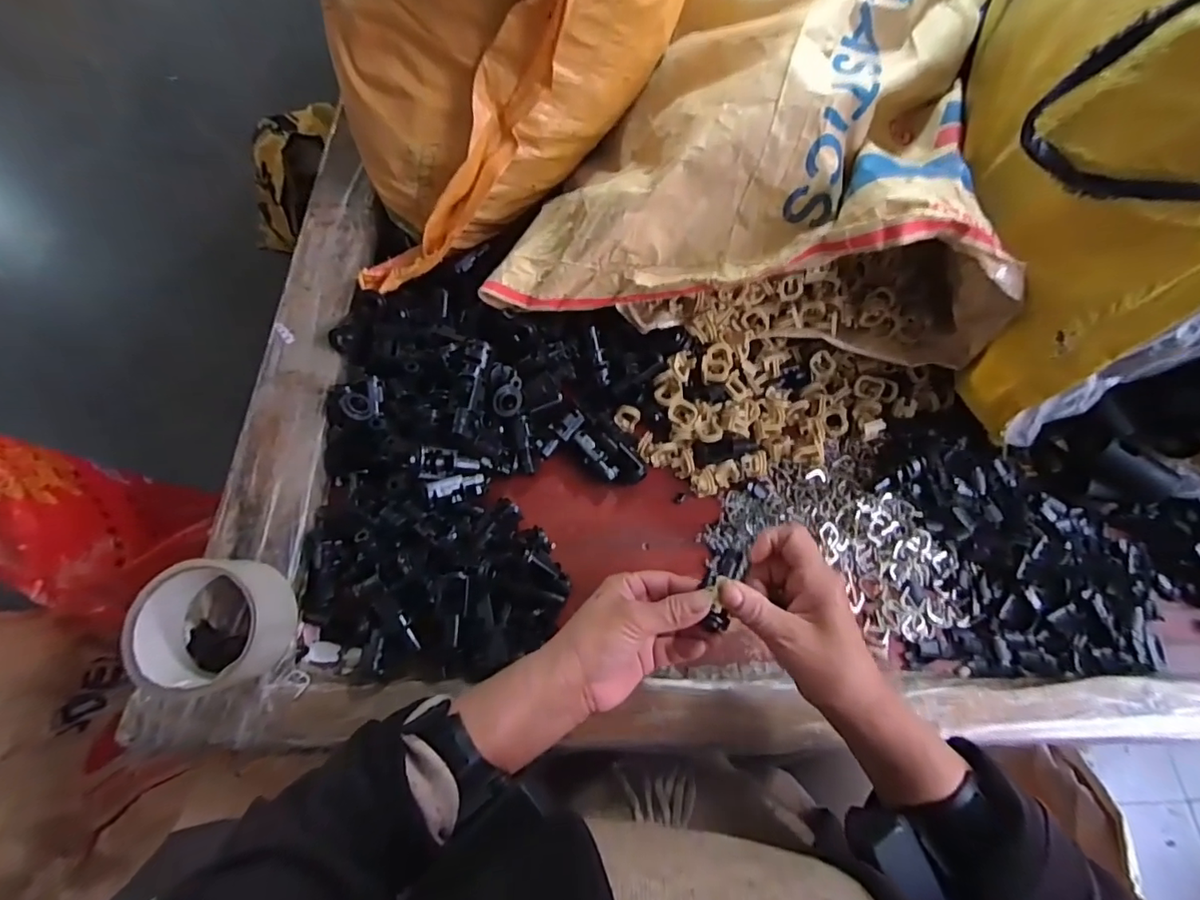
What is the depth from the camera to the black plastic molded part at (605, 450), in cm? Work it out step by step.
Edges: (568, 410), (635, 483)
True size parallel to the image plane ~ 8.8 cm
Apparent size = sqrt((635 - 568)**2 + (483 - 410)**2) = 99 px
Focal length ~ 540 px
Distance = focal length * true size / apparent size = 540 * 8.8 / 99 = 48.0 cm
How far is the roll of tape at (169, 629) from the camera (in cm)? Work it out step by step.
Edges: (123, 625), (298, 625)
True size parallel to the image plane ~ 12.2 cm
Apparent size = 298 - 123 = 175 px
Distance = focal length * true size / apparent size = 540 * 12.2 / 175 = 37.6 cm
